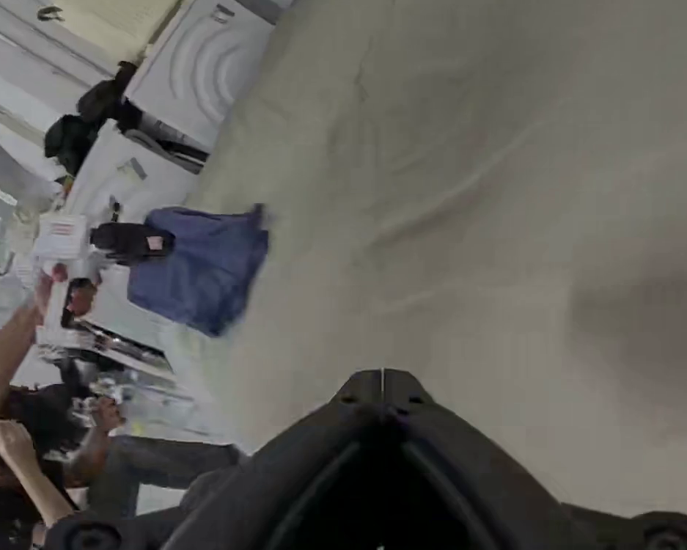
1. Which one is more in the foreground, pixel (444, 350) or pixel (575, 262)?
pixel (575, 262)
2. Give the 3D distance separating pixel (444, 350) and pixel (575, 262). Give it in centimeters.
8.7 cm
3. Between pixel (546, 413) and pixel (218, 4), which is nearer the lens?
pixel (546, 413)
